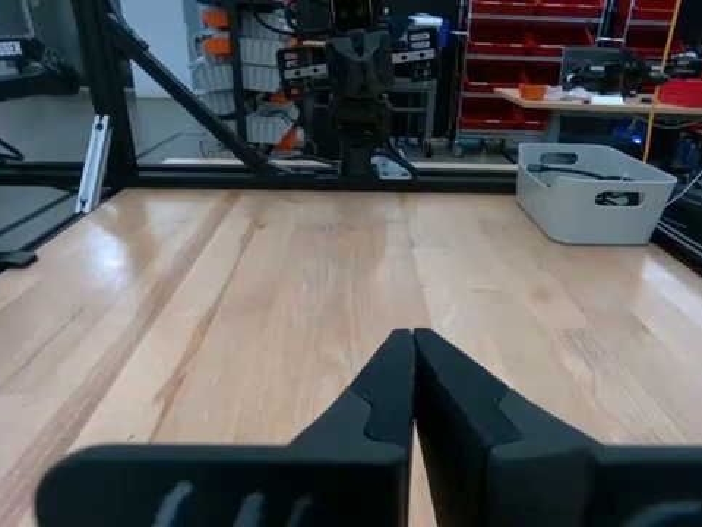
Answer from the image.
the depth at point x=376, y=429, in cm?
6.2 centimeters.

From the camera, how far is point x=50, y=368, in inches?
13.4 inches.

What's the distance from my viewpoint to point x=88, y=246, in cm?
52.8 centimeters.

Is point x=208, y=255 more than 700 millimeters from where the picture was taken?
No.

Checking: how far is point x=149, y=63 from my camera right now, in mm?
656 millimeters.

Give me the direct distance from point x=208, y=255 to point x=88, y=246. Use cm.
13.8 centimeters.

